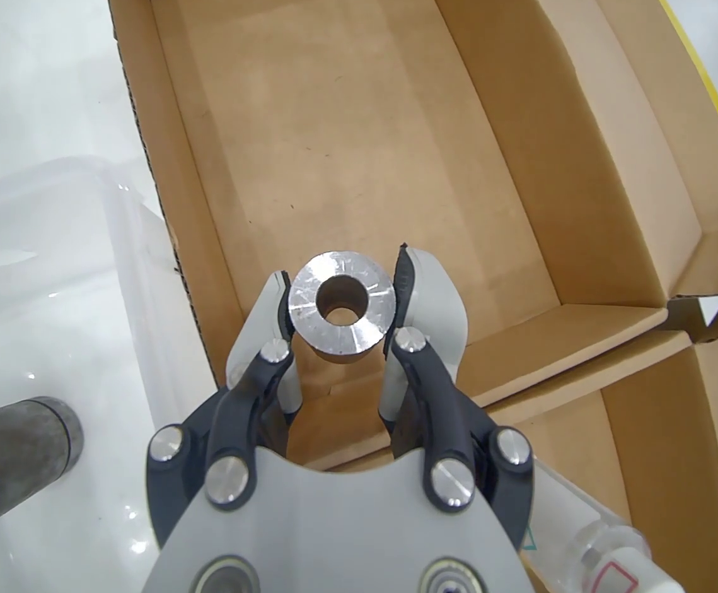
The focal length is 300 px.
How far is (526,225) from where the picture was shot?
202mm

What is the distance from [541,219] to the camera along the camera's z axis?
193 mm

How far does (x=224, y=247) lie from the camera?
182 mm

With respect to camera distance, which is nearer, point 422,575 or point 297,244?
point 422,575

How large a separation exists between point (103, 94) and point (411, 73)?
0.212 metres

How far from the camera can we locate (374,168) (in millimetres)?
193

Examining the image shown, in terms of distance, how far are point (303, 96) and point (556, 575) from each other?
0.276 meters

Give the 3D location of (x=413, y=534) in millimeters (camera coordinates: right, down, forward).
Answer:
(9, 41, 54)

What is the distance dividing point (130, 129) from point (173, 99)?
1.47 inches

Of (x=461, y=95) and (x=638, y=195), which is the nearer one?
(x=638, y=195)

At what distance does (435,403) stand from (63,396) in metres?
0.225

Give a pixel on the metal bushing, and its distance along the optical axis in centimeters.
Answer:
(370, 323), 10.8 centimeters

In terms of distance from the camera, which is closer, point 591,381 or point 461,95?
point 591,381

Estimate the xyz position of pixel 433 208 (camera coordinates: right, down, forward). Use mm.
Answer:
(48, -59, 197)

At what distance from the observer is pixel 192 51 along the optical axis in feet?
0.597

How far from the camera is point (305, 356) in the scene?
0.609 ft

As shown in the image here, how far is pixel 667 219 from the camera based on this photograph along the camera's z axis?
0.165 metres

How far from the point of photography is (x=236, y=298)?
0.179m
